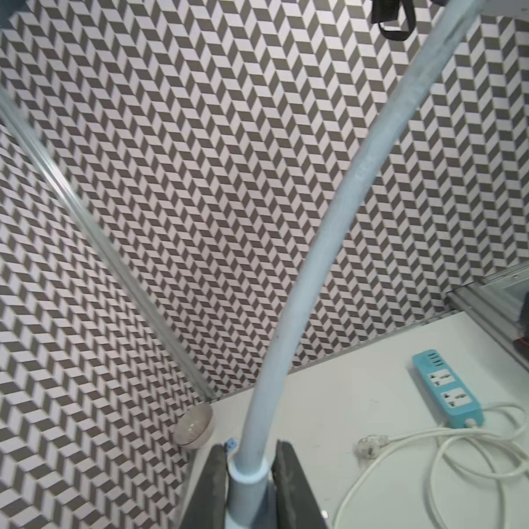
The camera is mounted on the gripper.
Can I get the width of the power strip at [447, 388] (meters)? 0.056
How long does the power strip at [447, 388] measure from end to end (meters)? 0.139
How far back from the lens is the power strip at [447, 388] (meters)? 0.500
